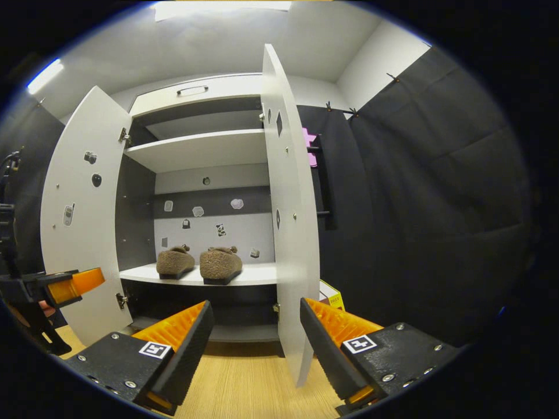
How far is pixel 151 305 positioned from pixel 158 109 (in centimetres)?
79.9

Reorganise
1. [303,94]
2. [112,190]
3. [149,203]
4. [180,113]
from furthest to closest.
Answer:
[303,94] > [149,203] > [180,113] > [112,190]

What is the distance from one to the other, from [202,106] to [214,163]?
0.289 m

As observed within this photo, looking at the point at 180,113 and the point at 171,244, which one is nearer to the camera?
the point at 180,113

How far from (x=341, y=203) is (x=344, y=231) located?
0.153 m

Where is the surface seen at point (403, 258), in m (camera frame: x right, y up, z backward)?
(0.604, -0.250, -0.716)

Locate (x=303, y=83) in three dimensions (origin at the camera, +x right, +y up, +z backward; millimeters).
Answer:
(321, 1513, -1545)

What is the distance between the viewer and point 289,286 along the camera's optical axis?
28.6cm

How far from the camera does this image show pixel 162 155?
504mm

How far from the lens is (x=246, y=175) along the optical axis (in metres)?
0.798

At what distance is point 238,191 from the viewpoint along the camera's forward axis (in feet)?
2.579

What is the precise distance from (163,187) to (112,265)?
0.482m

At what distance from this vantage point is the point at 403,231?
0.739 meters

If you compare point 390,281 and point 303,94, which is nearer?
point 390,281

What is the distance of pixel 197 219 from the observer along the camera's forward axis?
0.740 meters

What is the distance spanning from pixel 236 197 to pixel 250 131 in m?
0.369

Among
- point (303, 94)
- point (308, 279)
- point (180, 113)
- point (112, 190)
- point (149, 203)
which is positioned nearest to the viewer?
point (308, 279)

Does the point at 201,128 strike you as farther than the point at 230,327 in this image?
Yes

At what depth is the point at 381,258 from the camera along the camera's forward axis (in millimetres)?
839

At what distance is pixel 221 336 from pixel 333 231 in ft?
2.247

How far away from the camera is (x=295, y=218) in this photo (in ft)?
0.762

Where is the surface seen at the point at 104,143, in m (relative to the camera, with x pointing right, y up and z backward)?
(-0.456, 0.213, -0.300)

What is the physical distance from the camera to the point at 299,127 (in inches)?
8.21
